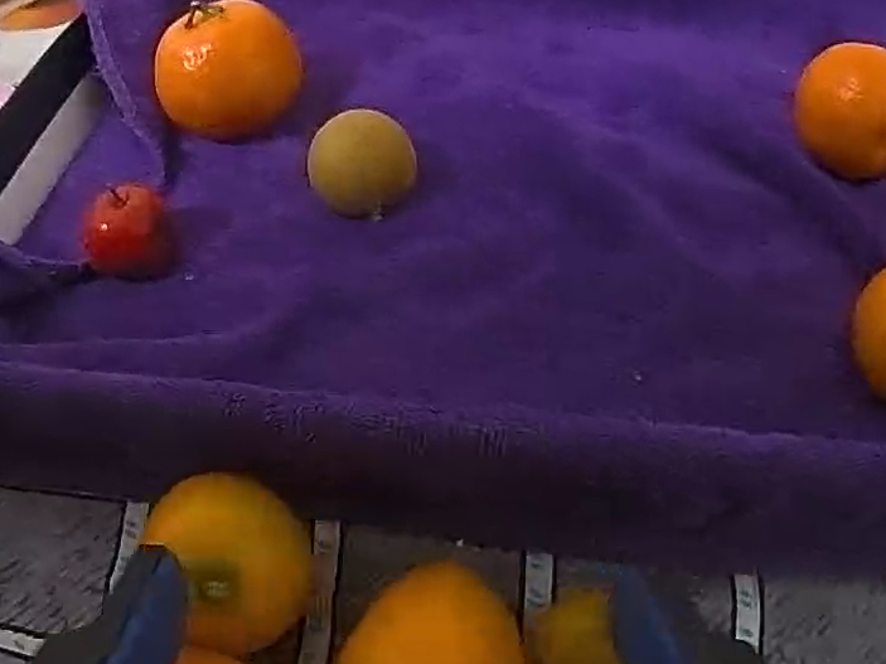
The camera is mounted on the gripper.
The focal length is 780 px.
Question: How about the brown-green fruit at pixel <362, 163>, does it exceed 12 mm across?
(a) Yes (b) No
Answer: a

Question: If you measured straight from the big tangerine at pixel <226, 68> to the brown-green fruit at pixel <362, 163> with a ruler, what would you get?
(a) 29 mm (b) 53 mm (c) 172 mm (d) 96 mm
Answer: b

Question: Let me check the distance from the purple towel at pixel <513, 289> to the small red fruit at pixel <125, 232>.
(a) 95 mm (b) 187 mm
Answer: a

